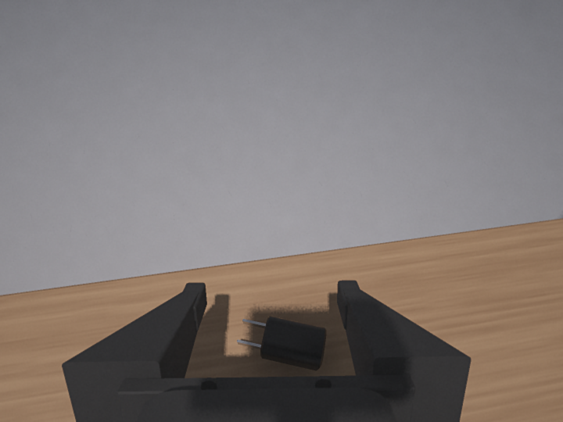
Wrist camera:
Is it a move to the right to line the TCP up with the plug at (290,342)?
A) No
B) Yes
B) Yes

Where is the spot at (543,314) left-right relative to the gripper fingers, and how far?
A) left: 185mm
B) right: 185mm
B) right: 185mm

the 3d offset from hand to the spot at (543,368) in hand frame
A) right: 172mm; down: 72mm; forward: 28mm
B) right: 172mm; up: 72mm; forward: 28mm
C) left: 172mm; down: 72mm; forward: 28mm
D) left: 172mm; up: 72mm; forward: 28mm
A) right: 172mm; down: 72mm; forward: 28mm

